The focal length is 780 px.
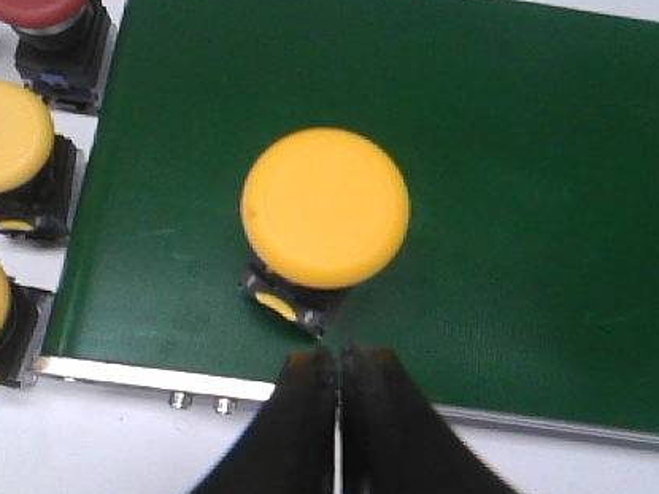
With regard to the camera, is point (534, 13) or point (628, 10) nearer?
point (534, 13)

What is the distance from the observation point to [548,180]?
0.866 feet

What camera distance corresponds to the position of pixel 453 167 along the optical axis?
263 millimetres

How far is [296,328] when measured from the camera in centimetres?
24.4

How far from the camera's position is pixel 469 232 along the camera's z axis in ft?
0.843

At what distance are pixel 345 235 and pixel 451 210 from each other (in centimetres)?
6.9

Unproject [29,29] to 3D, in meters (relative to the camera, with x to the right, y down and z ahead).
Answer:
(-0.100, -0.073, 0.261)

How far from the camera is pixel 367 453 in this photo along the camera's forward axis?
9.2 centimetres

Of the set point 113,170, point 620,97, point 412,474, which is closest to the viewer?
point 412,474

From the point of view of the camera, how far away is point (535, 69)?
0.274 meters

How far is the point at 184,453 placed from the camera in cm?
29.8

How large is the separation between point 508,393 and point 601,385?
0.098 feet

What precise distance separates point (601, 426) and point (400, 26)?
5.88 inches

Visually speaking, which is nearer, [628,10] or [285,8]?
[285,8]

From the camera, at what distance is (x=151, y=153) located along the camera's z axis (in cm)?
25.5

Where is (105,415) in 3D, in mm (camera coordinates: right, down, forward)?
(-85, 64, 299)

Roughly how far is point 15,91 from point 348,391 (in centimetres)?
18.6

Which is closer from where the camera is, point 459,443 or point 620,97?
point 459,443

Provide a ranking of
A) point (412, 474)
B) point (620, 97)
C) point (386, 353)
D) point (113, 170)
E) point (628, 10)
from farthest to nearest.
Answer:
1. point (628, 10)
2. point (620, 97)
3. point (113, 170)
4. point (386, 353)
5. point (412, 474)

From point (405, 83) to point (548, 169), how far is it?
2.25 inches

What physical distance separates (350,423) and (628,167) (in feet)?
0.639

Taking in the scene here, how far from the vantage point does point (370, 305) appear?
9.76 inches

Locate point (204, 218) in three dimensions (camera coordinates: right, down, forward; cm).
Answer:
(-4.0, -0.9, 25.0)
